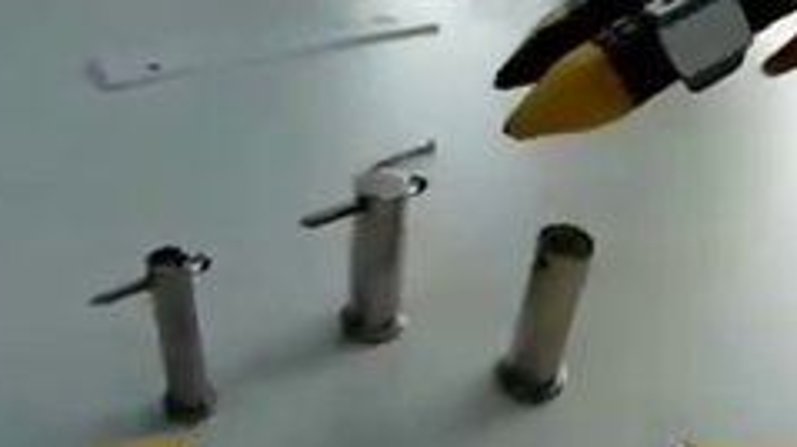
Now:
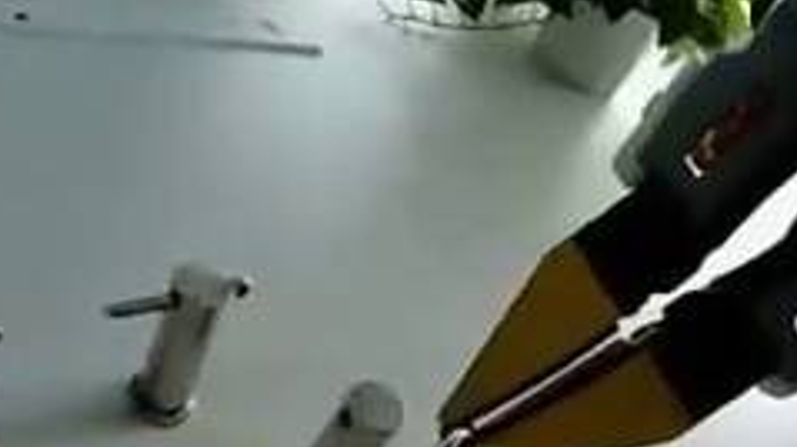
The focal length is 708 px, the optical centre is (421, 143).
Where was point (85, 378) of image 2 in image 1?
[296, 313]
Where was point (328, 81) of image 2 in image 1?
[453, 49]
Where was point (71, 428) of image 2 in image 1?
[292, 365]
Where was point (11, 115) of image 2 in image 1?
[169, 140]
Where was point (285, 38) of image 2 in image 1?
[400, 25]
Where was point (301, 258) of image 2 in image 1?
[471, 187]
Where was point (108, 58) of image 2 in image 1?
[244, 78]
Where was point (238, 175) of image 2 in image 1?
[393, 136]
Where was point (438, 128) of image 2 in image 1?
hidden
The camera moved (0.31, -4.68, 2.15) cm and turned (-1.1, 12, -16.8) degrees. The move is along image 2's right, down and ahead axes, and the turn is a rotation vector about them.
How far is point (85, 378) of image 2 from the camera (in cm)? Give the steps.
Same point in image 1: (296, 313)
Lens distortion: too large to triangulate
Depth by eye ≈ 22.8 cm
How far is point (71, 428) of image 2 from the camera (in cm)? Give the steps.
Same point in image 1: (292, 365)
Lens distortion: too large to triangulate
Depth by eye ≈ 20.8 cm
